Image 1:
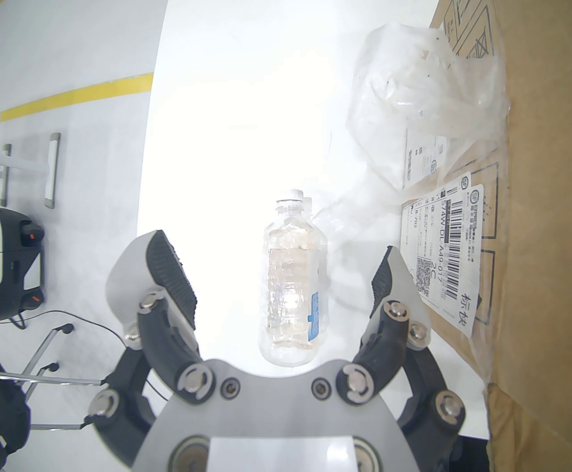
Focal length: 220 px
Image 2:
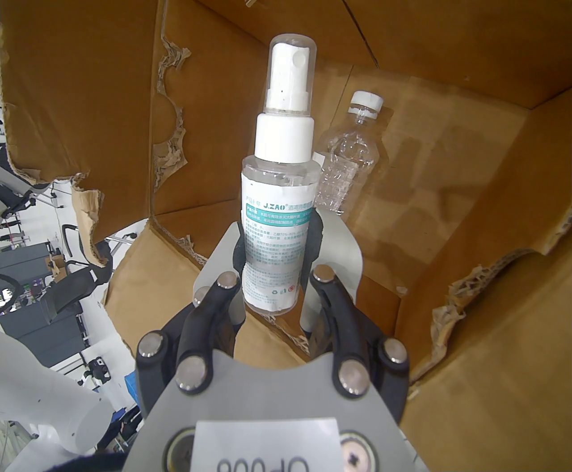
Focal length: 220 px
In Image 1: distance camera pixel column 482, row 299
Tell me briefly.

About 90 millimetres.

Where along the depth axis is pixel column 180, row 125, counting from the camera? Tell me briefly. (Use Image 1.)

Approximately 304 millimetres.

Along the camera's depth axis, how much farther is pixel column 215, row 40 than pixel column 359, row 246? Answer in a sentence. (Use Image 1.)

That's about 43 millimetres.

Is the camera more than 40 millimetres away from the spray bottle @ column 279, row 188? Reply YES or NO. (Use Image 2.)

YES.

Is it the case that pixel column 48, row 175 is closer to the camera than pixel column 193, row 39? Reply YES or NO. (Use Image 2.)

YES.

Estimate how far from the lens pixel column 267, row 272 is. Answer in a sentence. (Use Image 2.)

It's roughly 123 millimetres from the lens.

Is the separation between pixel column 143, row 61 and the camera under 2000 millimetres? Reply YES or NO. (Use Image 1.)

YES.

